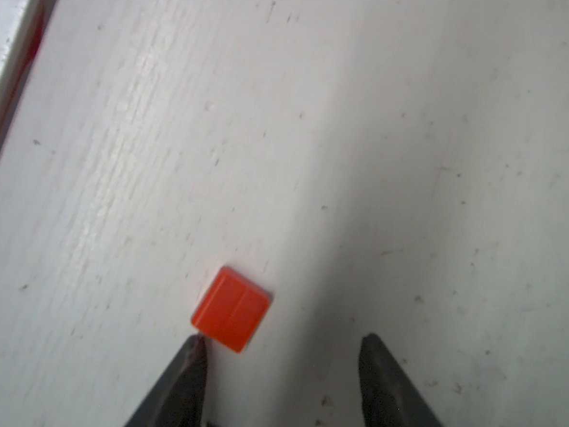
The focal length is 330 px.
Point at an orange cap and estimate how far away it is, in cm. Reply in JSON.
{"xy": [230, 308], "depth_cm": 9.2}
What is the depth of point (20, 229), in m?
0.091
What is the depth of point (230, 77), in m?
0.099
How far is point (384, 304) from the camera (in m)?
0.106
